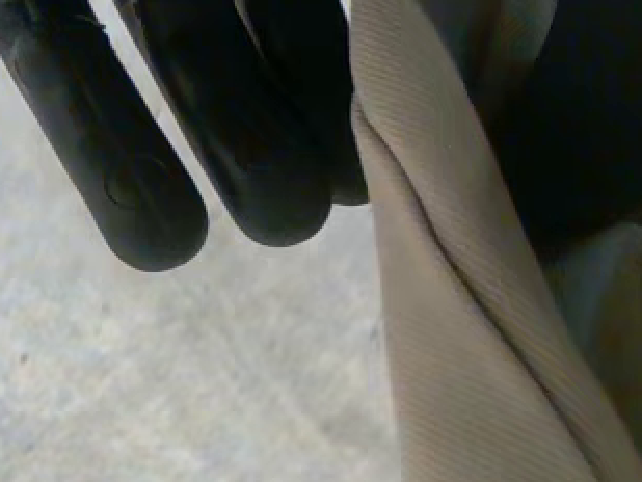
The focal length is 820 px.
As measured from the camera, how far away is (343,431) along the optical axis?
0.705 meters

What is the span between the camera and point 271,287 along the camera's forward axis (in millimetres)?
696

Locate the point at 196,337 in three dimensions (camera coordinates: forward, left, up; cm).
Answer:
(67.1, 10.1, -7.9)

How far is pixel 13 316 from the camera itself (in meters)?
0.627

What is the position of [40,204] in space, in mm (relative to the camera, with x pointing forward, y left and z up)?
(641, 215, 28)

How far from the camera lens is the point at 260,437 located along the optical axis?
68.1 centimetres

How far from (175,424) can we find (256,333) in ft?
0.322

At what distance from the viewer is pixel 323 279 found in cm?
71.1

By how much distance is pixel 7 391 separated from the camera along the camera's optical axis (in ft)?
2.037

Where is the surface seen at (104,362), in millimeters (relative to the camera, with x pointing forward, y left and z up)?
(646, 168, -95)

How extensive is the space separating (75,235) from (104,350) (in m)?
0.092

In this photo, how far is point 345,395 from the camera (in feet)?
2.326

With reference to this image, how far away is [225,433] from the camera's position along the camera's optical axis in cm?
67.1

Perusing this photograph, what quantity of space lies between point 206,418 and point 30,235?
199 mm

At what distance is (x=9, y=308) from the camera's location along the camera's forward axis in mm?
627
